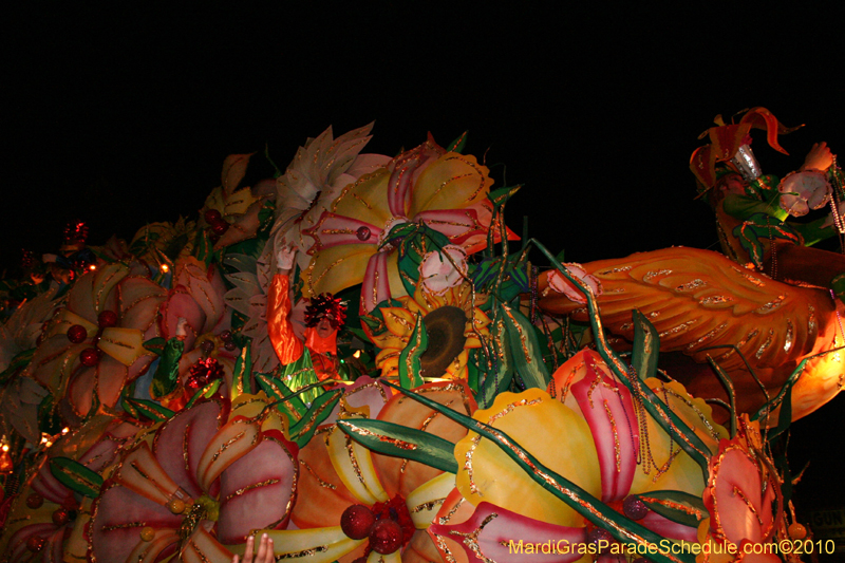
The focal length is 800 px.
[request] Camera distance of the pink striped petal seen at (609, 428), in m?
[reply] 4.680 m
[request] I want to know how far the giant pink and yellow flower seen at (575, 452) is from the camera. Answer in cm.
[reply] 457.6 cm
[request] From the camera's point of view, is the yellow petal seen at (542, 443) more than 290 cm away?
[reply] yes
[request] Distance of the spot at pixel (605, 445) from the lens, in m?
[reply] 4.650 m
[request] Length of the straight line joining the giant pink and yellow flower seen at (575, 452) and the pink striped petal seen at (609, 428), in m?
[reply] 0.275 m
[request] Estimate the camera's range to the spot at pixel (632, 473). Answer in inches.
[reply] 182.6 in
